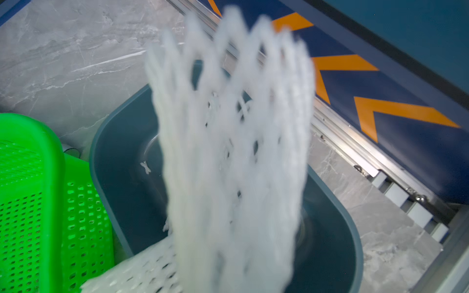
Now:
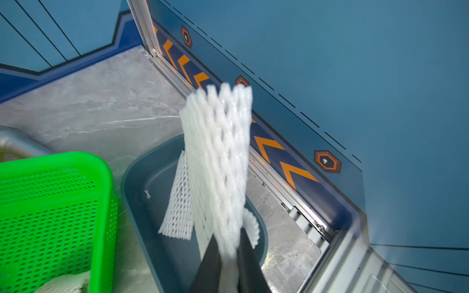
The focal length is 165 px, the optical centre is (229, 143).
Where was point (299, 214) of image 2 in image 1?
[389, 182]
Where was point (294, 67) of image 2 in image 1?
out of view
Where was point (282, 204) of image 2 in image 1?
[357, 167]
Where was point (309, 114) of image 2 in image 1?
out of view
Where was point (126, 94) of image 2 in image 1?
[98, 22]
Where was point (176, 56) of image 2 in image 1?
out of view
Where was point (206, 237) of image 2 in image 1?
moved
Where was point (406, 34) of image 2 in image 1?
out of view
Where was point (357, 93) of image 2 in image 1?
out of view
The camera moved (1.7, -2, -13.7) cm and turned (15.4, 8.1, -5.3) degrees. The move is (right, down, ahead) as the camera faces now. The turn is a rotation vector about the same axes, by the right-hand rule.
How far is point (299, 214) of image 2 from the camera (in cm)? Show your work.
In image 1: (389, 182)
Lens distortion: small
With the camera's turn undone = (389, 182) rotated by (-15.4, -8.1, 5.3) degrees = (357, 239)
Shift in x = 357 - 299 = 58 px
Pixels from centre = 357 - 229 = 128 px
Depth = (focal length · move right - pixels from centre · move ahead) / shift = (165 · 1.7 - 128 · (-13.7)) / 58 = (280.5 - (-1753.6)) / 58 = 2034.1 / 58 = 35.1 cm
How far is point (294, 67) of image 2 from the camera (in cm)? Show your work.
In image 1: out of view, so can't triangulate
Depth ≈ 22.1 cm
